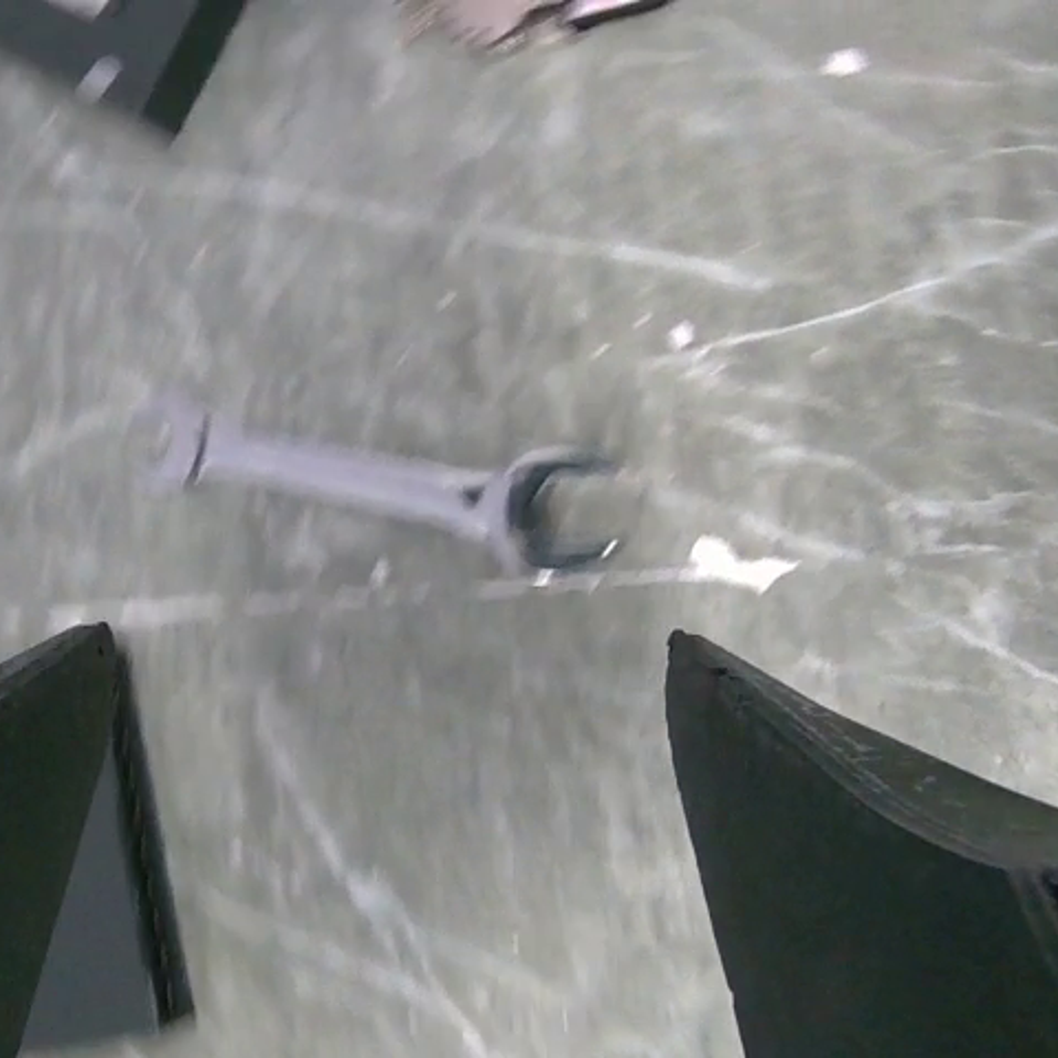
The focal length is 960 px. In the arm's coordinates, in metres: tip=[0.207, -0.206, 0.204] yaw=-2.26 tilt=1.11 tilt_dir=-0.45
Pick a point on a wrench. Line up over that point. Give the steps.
Wrench: at (477, 505)
Where the gripper would land: (654, 677)
Gap right in the picture ≈ -0.062 m
Gap up in the picture ≈ 0.063 m
Picture right, in the arm's axes = (cos(yaw), sin(yaw)) = (cos(-2.26), sin(-2.26)) = (-0.636, -0.772)
Picture up, in the arm's axes = (-sin(yaw), cos(yaw)) = (0.772, -0.636)
Move = gap right × picture right + gap up × picture up = -0.062 × (-0.636, -0.772) + 0.063 × (0.772, -0.636) = (0.088, 0.008) m
Goal = tip + move = (0.207, -0.206) + (0.088, 0.008) = (0.295, -0.198) m
Length of the move = √(0.088² + 0.008²) = 0.088 m
Lined up before the move (within 0.02 m)? 0.088 ≥ 0.02, so no
